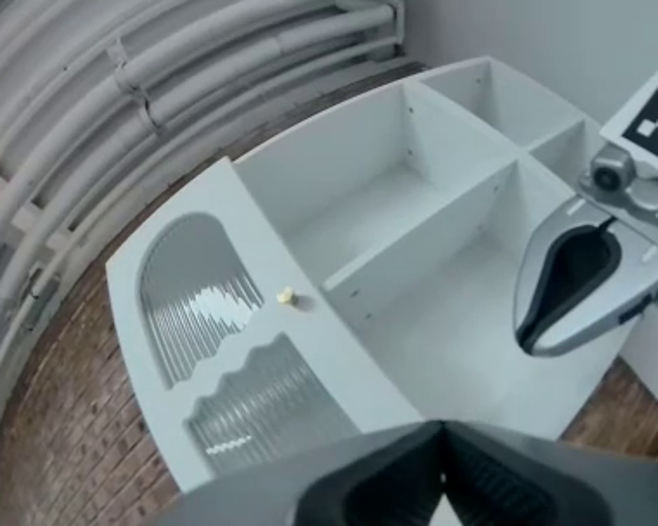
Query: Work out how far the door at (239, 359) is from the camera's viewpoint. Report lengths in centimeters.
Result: 30.9
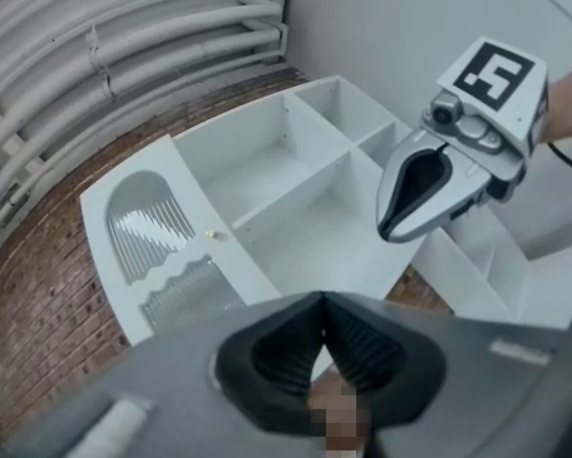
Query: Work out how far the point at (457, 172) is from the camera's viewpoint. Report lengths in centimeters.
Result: 11.3
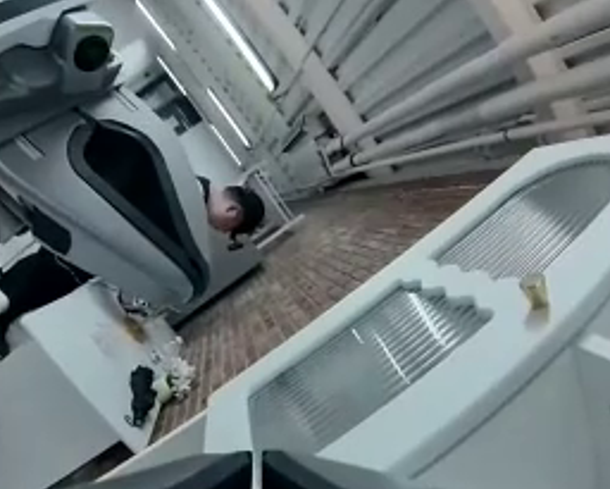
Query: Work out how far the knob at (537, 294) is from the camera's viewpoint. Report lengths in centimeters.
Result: 24.8
